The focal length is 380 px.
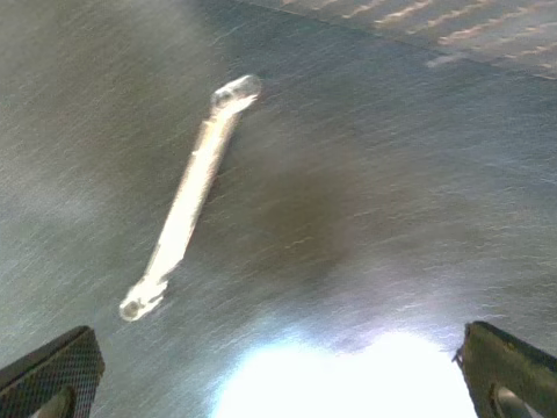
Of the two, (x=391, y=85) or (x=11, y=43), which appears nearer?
(x=391, y=85)

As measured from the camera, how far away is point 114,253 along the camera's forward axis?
0.298 m

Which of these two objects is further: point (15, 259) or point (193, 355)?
point (15, 259)

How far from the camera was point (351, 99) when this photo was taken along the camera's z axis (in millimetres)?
309

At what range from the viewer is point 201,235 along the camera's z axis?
11.61 inches

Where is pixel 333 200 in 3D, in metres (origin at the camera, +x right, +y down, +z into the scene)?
(0.042, -0.007, 0.292)

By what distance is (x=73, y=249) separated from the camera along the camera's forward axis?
0.302 m

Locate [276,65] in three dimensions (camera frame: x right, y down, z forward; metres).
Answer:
(-0.002, -0.123, 0.322)

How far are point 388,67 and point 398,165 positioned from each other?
0.085 m

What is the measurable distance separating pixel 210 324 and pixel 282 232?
3.43 inches

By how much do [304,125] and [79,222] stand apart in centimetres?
20.2

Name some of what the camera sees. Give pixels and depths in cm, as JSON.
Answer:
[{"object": "silver wrench", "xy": [187, 203], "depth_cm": 30.1}]

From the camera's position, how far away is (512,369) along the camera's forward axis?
73mm

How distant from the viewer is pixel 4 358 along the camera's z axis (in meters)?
0.286

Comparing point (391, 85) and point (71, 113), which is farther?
point (71, 113)

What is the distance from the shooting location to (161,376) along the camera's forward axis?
27.4 centimetres

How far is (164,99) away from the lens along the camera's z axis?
326mm

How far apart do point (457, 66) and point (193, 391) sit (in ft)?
1.066
